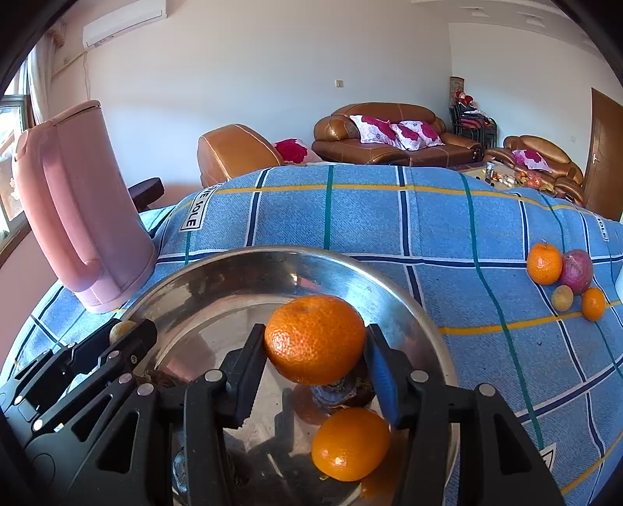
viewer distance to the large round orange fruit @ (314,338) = 9.1 centimeters.
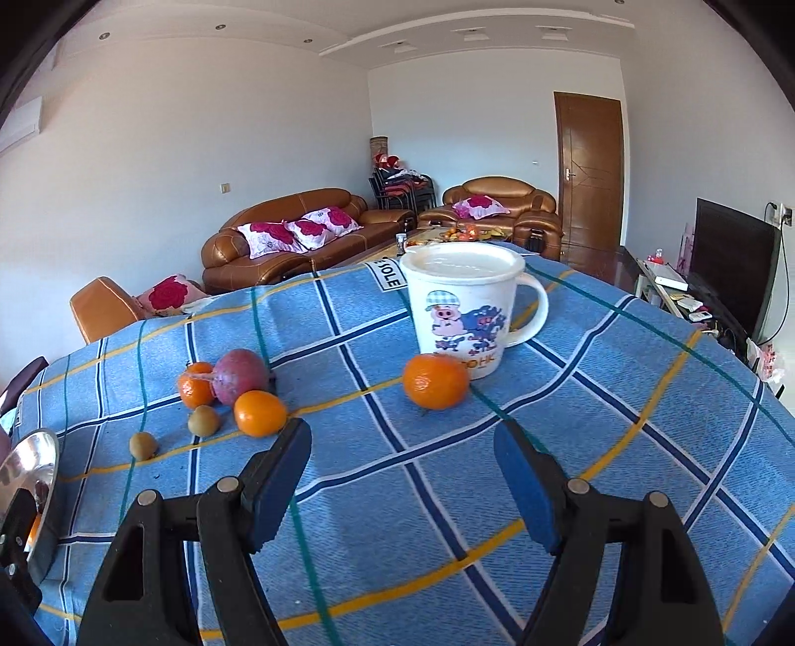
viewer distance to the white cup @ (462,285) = 19.9 centimeters.
